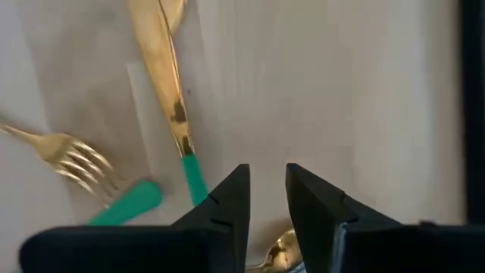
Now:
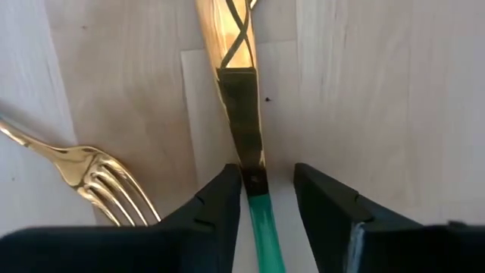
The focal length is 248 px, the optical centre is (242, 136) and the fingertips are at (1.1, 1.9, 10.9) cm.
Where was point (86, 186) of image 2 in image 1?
[59, 163]
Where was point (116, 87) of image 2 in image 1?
[80, 91]
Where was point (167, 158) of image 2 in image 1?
[122, 140]
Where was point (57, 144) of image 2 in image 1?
[36, 132]
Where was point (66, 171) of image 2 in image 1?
[43, 152]
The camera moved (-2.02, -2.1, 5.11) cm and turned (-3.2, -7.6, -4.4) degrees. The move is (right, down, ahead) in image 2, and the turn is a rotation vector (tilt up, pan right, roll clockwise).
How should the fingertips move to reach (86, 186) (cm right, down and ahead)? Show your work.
Same point in image 1: (59, 163)
Lens distortion: small
With the camera's turn undone = (59, 163) rotated by (3.2, 7.6, 4.4) degrees = (105, 136)
Shift in y = 136 - 186 = -50 px
Pixels from centre = 136 - 136 = 0 px
Depth = (focal length * move down - pixels from centre * move ahead) / shift = (248 * (-2.1) - 0 * 5.11) / (-50) = (-520.8 - 0) / (-50) = -520.8 / (-50) = 10.4 cm
Right of the camera = (x - centre x) * depth / focal length = (86 - 242) * 10.4 / 248 = -6.5 cm
Down from the camera = (y - centre y) * depth / focal length = (186 - 136) * 10.4 / 248 = 2.1 cm
From the fingertips = (right, down, depth) - fingertips = (-6.5, 2.1, 10.4) - (1.1, 1.9, 10.9) = (-7.6, 0.2, -0.5) cm
If I closed now, would that point be between the fingertips? no
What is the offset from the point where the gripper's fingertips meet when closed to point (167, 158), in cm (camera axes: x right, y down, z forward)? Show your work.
Same point in image 1: (122, 140)
Lens distortion: small
With the camera's turn undone = (122, 140) rotated by (3.2, 7.6, 4.4) degrees = (161, 119)
Shift in y = 119 - 158 = -39 px
Pixels from centre = 119 - 136 = -17 px
Depth = (focal length * move down - pixels from centre * move ahead) / shift = (248 * (-2.1) - (-17) * 5.11) / (-39) = (-520.8 - (-86.87)) / (-39) = -433.93 / (-39) = 11.1 cm
Right of the camera = (x - centre x) * depth / focal length = (167 - 242) * 11.1 / 248 = -3.4 cm
Down from the camera = (y - centre y) * depth / focal length = (158 - 136) * 11.1 / 248 = 1.0 cm
From the fingertips = (right, down, depth) - fingertips = (-3.4, 1.0, 11.1) - (1.1, 1.9, 10.9) = (-4.5, -0.9, 0.2) cm
If I closed now, would that point be between the fingertips? maybe
